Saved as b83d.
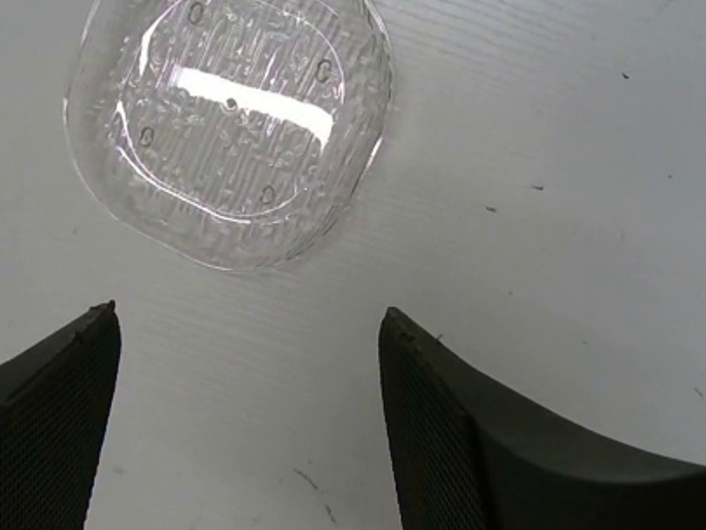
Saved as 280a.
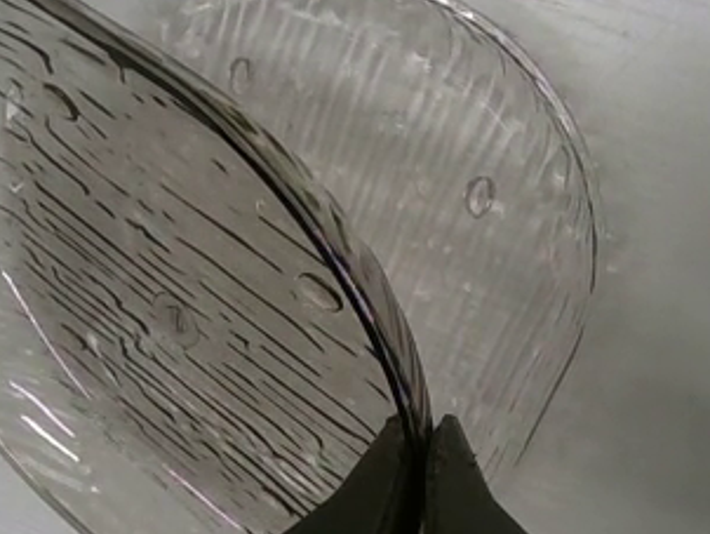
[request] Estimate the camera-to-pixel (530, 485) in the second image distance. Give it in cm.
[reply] 23.3 centimetres
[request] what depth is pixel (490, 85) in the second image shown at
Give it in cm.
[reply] 20.9 centimetres
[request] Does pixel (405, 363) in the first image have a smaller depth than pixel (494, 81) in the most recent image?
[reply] yep
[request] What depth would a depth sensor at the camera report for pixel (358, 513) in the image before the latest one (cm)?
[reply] 34.8 centimetres
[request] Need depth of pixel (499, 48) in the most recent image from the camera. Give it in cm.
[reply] 20.5 centimetres
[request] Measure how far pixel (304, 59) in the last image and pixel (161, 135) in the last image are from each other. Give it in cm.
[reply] 6.3 centimetres
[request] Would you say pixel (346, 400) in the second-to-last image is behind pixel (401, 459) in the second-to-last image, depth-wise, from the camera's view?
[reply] yep
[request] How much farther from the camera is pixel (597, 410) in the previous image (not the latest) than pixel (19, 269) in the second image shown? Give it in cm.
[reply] 12.8 centimetres
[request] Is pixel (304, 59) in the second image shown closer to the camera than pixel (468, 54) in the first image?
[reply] yep
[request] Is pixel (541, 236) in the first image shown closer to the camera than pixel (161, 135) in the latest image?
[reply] nope
